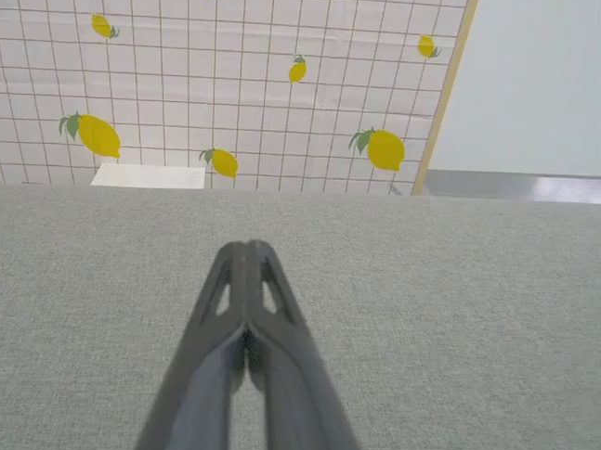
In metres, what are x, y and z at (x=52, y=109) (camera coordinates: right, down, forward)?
(-0.482, -0.228, 0.820)

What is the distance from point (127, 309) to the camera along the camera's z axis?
275 mm

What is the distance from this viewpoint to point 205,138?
0.903 metres

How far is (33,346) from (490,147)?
118.5 cm

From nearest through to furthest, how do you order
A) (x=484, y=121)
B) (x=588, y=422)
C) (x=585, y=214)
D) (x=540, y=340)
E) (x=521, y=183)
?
(x=588, y=422) < (x=540, y=340) < (x=585, y=214) < (x=484, y=121) < (x=521, y=183)

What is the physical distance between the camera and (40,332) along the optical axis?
24.8 cm

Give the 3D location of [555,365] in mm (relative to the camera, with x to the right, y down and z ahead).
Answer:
(149, 83, 290)

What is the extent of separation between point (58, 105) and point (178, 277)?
2.274ft

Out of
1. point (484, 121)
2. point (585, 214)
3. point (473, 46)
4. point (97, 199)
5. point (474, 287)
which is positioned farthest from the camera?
point (484, 121)

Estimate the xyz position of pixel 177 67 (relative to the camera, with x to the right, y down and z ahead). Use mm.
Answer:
(-227, -295, 815)

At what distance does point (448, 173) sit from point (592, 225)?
787 millimetres

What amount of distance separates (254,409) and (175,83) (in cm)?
73.6

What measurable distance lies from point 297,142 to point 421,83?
25.7 centimetres

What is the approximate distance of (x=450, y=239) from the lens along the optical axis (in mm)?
402

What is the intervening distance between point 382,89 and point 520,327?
0.675m

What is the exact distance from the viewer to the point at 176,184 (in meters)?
0.879

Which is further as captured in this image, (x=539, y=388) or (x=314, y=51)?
(x=314, y=51)

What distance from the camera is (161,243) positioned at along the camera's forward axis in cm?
33.9

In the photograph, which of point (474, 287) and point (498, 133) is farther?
point (498, 133)

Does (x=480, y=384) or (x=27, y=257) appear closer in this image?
(x=480, y=384)

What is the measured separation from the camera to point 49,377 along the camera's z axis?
22.5cm

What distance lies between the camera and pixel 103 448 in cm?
20.0

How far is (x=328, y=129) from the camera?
0.931 m
